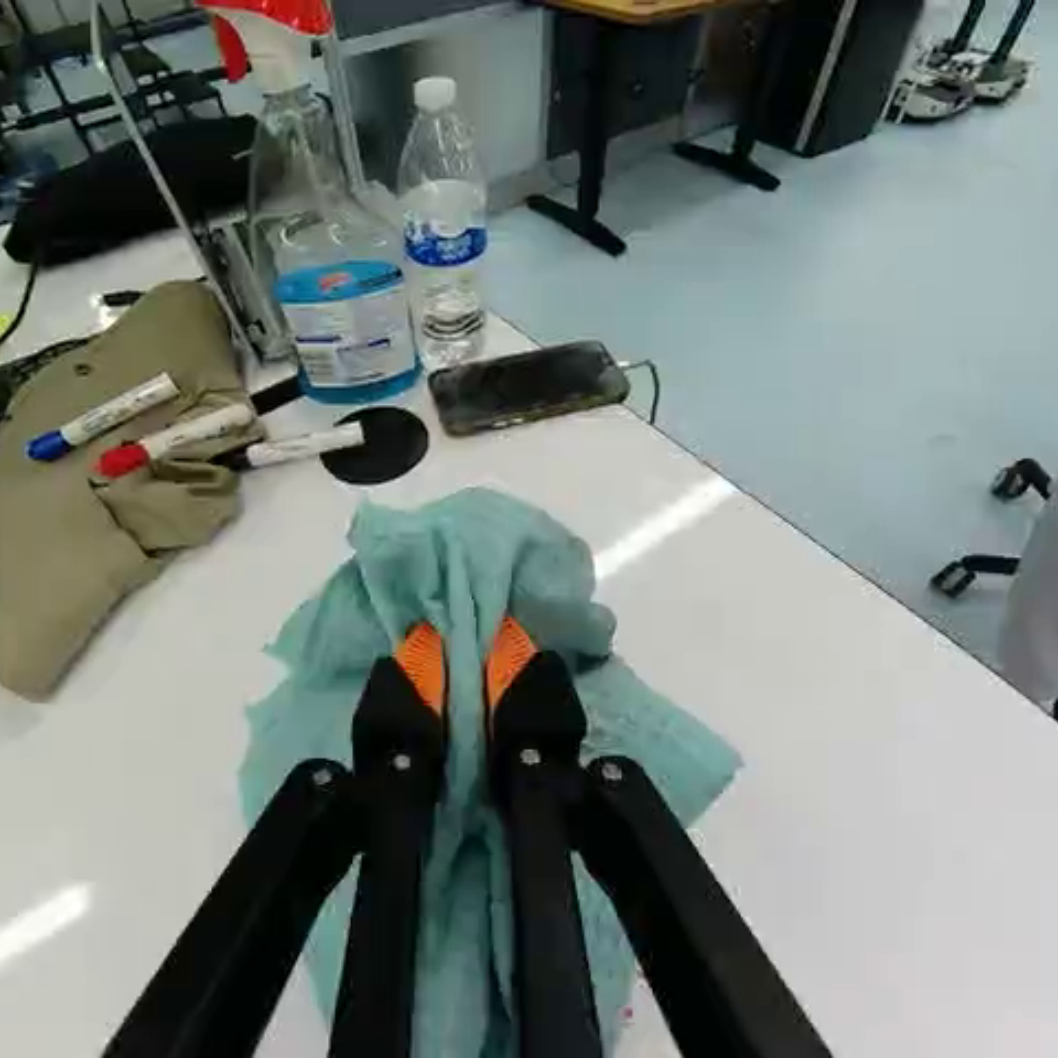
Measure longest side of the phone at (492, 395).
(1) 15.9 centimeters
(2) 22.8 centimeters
(1)
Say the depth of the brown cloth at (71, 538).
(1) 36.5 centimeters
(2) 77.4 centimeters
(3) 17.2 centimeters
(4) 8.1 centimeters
(1)
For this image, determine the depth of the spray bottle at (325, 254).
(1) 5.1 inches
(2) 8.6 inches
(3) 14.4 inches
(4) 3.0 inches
(3)
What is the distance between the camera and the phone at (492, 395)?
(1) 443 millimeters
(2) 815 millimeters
(1)
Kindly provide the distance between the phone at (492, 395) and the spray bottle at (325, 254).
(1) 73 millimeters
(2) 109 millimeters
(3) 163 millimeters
(3)
